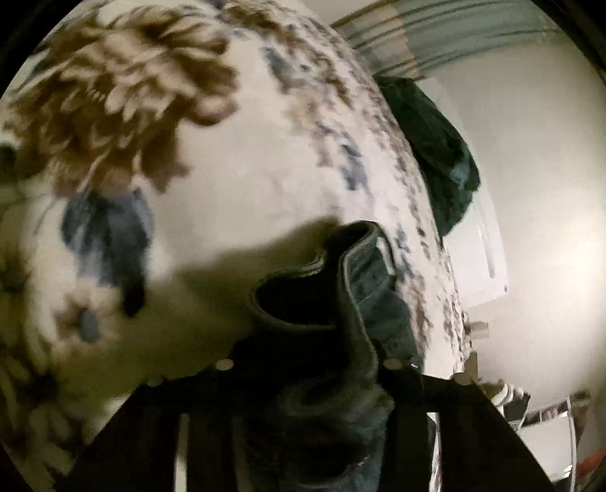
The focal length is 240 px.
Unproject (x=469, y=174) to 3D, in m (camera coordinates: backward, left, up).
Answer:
(-1.090, -0.971, 0.430)

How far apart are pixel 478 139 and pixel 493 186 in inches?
16.44

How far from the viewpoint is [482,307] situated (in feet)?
5.547

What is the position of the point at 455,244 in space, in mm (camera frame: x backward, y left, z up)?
(-1735, -1321, 23)

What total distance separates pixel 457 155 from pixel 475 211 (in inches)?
34.53

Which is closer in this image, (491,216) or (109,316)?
(109,316)

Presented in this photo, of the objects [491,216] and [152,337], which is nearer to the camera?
[152,337]

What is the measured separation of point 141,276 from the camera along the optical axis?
0.295 feet

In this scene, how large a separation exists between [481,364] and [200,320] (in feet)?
9.268

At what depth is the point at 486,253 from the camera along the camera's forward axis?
1.601m

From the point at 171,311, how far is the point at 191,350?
0.072ft

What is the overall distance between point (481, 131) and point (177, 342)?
231.8 centimetres

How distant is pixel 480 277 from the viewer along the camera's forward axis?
1.661 m

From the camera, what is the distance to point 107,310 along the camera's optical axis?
0.242 ft

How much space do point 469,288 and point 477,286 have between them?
0.085 meters

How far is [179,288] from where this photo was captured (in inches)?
4.02

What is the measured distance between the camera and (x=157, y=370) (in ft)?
0.273

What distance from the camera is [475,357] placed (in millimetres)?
1745

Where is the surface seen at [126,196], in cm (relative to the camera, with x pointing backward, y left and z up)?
(-8.8, 8.4, 2.5)

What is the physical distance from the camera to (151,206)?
9.7 cm
